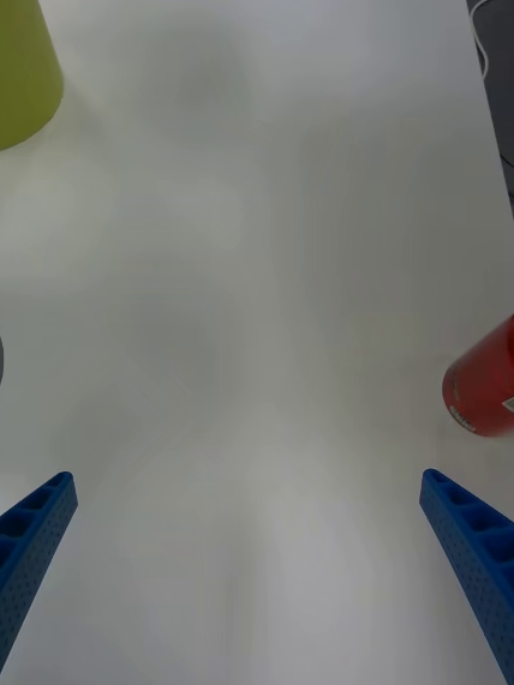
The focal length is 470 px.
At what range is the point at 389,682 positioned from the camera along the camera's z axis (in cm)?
29.7

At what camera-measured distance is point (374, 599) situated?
1.031ft

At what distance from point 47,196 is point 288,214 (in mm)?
226

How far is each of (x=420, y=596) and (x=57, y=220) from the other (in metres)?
0.42

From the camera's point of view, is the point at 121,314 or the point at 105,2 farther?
the point at 105,2

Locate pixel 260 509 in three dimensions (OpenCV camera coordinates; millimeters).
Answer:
(2, 120, 337)

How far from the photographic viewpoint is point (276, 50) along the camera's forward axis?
506mm

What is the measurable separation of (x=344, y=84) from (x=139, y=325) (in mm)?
329

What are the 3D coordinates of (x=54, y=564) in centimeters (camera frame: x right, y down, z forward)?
(-14.1, 15.5, 32.3)

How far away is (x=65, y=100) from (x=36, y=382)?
302 millimetres

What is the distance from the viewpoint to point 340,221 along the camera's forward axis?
42.8 cm

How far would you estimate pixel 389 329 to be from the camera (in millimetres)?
388

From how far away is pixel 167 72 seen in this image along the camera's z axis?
0.50 m

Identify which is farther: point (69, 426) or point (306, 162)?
point (306, 162)

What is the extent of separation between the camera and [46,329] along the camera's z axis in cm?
38.9

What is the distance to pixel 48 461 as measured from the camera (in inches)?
13.74

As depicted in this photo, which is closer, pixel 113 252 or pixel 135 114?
pixel 113 252
